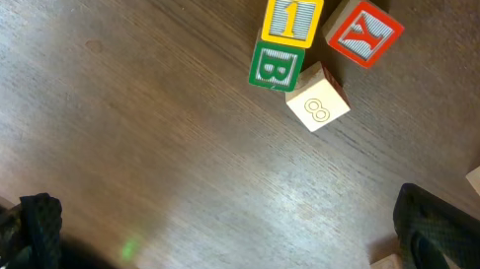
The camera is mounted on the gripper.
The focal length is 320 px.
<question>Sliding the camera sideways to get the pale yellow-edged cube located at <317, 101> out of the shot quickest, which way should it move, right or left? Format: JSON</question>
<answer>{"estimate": "left"}</answer>
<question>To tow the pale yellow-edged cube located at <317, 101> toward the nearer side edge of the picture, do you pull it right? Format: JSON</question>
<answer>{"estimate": "yes"}</answer>
